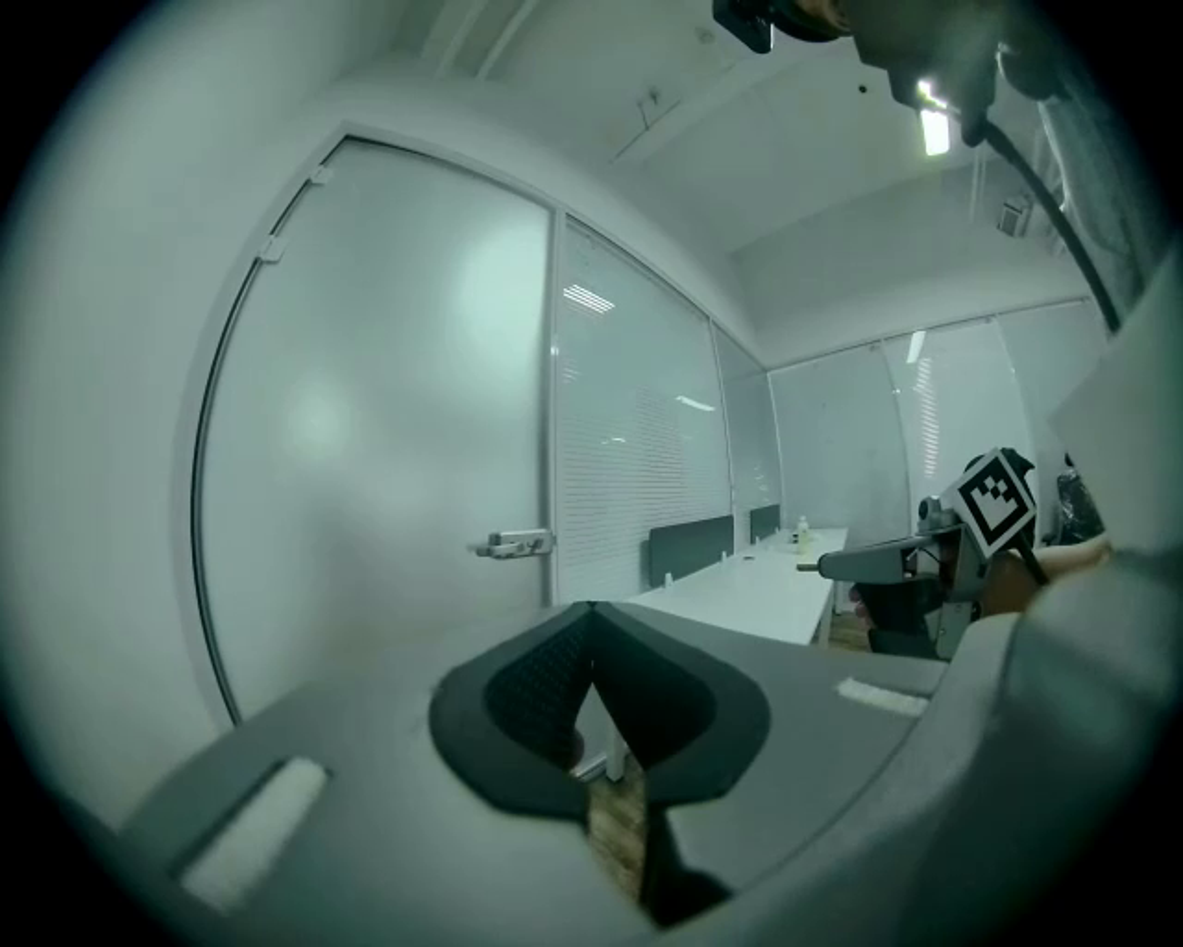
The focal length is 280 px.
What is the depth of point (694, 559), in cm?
118.0
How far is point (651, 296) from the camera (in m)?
1.28
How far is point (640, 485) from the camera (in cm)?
106.7
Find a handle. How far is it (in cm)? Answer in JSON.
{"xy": [512, 542], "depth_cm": 68.0}
